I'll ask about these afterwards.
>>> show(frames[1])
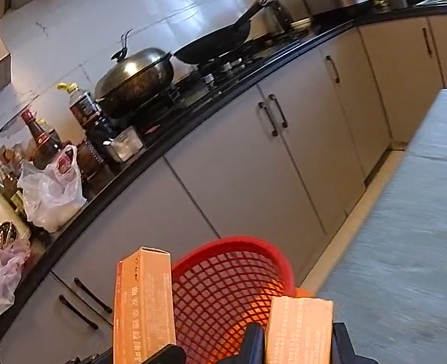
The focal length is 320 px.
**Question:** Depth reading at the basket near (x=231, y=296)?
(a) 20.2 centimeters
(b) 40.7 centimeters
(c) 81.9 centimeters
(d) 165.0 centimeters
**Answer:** b

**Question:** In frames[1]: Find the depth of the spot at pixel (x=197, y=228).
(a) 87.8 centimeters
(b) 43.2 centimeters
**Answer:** a

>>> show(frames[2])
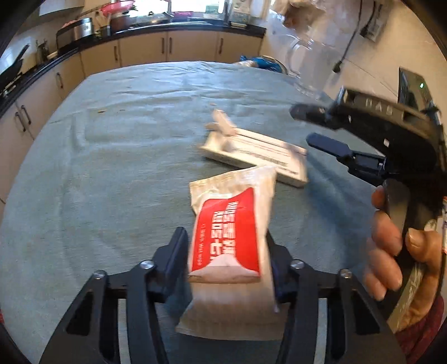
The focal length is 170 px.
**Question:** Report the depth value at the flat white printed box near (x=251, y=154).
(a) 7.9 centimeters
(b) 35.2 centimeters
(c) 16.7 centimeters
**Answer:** c

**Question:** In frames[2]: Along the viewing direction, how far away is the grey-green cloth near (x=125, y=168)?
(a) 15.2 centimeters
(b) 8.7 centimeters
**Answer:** a

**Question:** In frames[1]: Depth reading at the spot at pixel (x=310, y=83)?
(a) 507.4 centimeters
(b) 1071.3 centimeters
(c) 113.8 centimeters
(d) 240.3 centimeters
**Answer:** c

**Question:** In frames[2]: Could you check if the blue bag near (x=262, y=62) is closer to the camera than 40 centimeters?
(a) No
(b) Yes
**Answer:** a

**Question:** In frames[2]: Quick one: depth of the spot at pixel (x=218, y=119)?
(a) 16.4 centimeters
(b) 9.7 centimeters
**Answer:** a

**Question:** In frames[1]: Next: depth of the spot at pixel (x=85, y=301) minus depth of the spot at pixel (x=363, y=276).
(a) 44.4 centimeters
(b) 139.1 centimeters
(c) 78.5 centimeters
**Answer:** a

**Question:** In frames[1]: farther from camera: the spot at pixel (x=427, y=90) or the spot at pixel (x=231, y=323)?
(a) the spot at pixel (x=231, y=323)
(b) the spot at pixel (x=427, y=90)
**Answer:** b

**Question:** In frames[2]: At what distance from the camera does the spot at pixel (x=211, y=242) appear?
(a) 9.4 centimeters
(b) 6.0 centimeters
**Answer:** a

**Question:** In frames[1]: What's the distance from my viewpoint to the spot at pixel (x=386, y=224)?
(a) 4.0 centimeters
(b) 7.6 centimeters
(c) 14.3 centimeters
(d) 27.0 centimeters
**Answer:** d

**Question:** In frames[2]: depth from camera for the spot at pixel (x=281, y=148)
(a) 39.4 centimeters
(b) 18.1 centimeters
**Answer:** b

